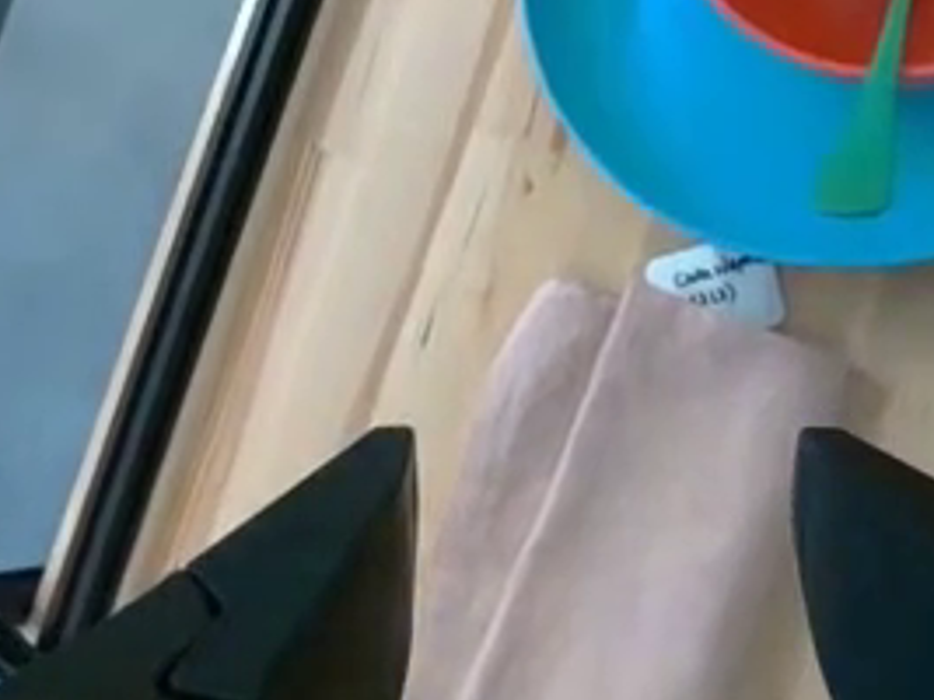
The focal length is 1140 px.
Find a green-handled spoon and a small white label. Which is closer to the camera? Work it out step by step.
Green-handled spoon: at (893, 50), depth: about 33.4 cm
Small white label: at (715, 281), depth: about 42.1 cm
Comparison: 33.4 < 42.1
Closer: green-handled spoon
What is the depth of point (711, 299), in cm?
42.1
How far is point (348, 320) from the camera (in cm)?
49.3
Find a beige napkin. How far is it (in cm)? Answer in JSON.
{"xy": [599, 565], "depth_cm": 42.0}
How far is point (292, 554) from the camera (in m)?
0.076
